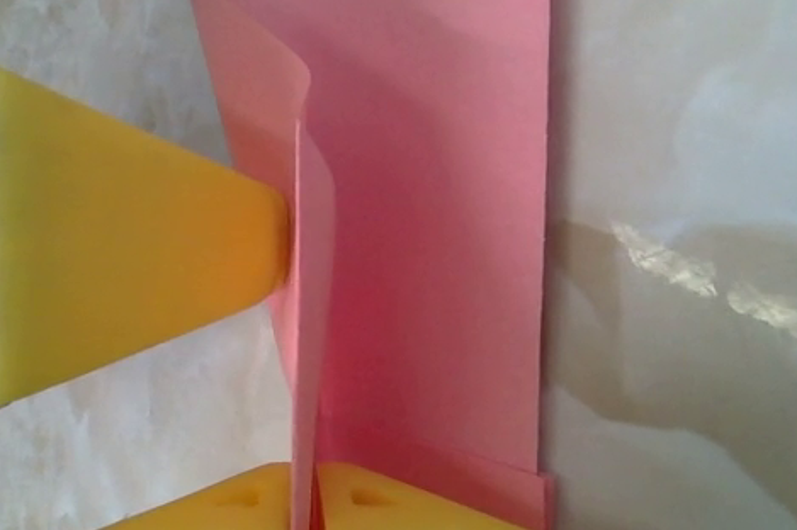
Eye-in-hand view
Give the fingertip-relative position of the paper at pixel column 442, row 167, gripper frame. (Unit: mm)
Right: 19mm, then up: 40mm, then forward: 24mm
